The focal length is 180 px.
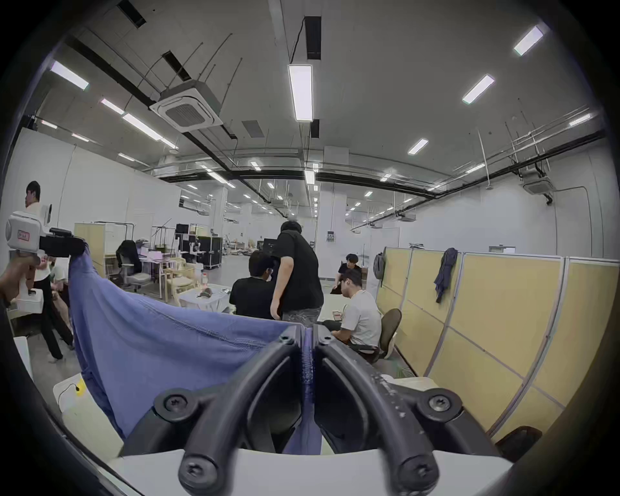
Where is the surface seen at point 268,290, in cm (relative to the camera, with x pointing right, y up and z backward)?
(-32.8, -32.2, -137.6)

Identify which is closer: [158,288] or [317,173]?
[158,288]

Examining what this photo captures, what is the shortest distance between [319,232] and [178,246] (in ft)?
16.209

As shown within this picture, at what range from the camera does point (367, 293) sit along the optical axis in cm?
161.2

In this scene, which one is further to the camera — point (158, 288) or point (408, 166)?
point (408, 166)

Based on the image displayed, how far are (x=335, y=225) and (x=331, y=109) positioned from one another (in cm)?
393.6

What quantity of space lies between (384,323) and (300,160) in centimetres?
569.9

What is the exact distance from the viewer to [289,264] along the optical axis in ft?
3.886

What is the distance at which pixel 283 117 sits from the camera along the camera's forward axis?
15.532 ft

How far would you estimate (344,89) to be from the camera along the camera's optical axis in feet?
11.116

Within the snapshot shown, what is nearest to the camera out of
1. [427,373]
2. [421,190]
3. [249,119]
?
[427,373]

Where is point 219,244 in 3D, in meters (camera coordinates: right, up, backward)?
(-3.637, 0.163, -6.753)

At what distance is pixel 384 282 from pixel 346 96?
4617 mm

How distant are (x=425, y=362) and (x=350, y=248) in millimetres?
5583

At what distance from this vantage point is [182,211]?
18.949 feet

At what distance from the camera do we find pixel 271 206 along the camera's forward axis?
808.7 cm

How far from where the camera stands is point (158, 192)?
4.378 meters

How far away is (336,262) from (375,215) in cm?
305.6

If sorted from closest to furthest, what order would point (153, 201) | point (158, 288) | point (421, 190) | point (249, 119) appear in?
point (158, 288) → point (153, 201) → point (249, 119) → point (421, 190)

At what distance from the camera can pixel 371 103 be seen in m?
3.730

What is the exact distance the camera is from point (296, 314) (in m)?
1.202

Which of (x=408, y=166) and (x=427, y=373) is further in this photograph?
(x=408, y=166)

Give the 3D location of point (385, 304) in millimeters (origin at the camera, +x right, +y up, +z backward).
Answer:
(1232, -906, -2755)
